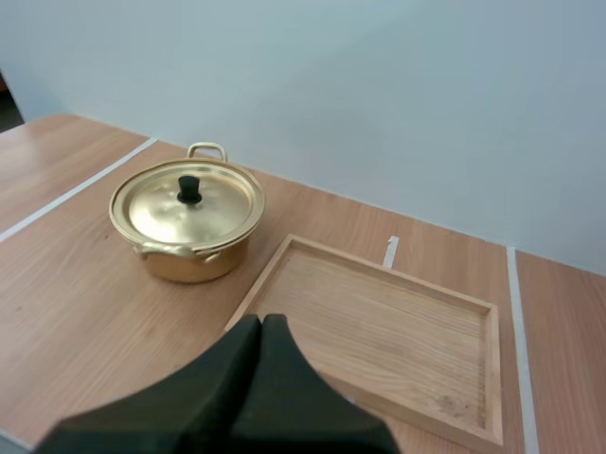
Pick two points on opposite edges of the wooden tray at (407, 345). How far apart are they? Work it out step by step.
Real span ≈ 25.9 cm
Opposite edges: (255, 283), (500, 384)
Span in the image = √((500 - 255)² + (384 - 283)²) = 265 px
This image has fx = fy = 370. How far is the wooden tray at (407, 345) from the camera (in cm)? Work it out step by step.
Depth = focal length × real span / span in the image = 370 × 25.9 / 265 = 36.2 cm
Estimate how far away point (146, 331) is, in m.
0.366
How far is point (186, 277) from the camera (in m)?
0.401
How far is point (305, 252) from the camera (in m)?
0.462
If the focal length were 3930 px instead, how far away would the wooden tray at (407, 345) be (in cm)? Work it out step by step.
Depth = focal length × real span / span in the image = 3930 × 25.9 / 265 = 384.1 cm
